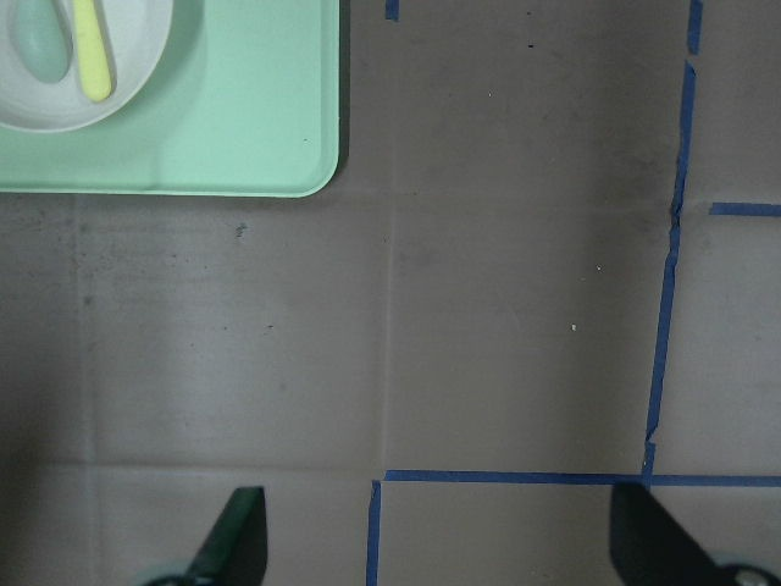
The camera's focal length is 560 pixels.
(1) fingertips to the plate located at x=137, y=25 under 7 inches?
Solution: No.
